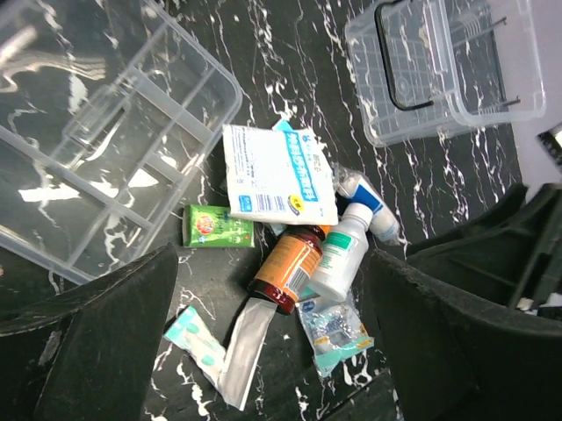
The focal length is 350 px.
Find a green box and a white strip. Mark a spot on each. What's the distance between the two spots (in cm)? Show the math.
Green box: pixel (217, 224), depth ≈ 28.5 cm
White strip: pixel (246, 352), depth ≈ 28.8 cm
Offset across the image ≈ 11.0 cm
Depth offset = 28.8 - 28.5 = 0.3 cm
Straight-line distance = √(offset across the image² + depth offset²) = √(11.0² + 0.3²) = 11.0 cm
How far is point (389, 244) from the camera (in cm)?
42.7
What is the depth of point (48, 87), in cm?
24.3
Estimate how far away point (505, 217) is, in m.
0.300
